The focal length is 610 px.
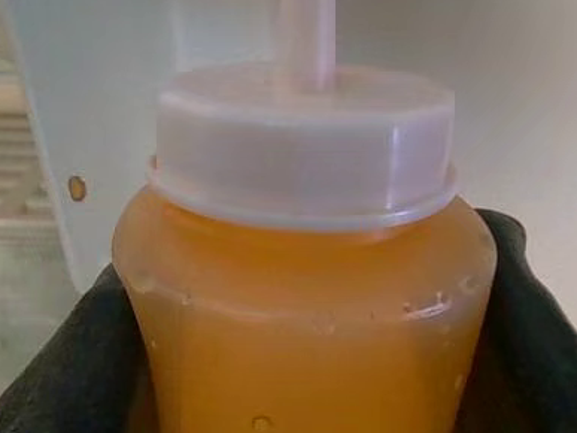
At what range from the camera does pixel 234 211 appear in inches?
2.36

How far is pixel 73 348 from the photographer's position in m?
0.061

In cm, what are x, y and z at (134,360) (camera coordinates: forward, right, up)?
(6.2, -1.6, -1.5)

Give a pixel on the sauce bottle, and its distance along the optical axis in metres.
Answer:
[300,374], 0.059 metres

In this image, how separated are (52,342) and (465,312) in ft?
0.143

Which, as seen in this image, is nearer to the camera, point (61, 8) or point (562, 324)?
point (562, 324)

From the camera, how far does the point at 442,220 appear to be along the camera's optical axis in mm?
68

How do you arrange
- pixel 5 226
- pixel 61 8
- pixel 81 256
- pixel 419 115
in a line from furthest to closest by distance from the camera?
pixel 5 226 → pixel 81 256 → pixel 61 8 → pixel 419 115

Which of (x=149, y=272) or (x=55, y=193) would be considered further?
(x=55, y=193)

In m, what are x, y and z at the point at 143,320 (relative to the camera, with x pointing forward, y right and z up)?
(0.064, -0.016, -0.011)

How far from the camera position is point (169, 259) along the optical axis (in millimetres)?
63

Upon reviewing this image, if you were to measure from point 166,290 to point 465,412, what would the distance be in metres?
0.040

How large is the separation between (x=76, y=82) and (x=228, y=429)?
24.4 cm

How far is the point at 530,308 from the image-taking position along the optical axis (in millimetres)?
66

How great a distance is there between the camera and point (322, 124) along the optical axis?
56 millimetres

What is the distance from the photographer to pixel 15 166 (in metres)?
0.679

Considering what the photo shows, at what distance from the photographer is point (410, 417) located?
0.066m

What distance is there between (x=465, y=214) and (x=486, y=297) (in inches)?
0.42
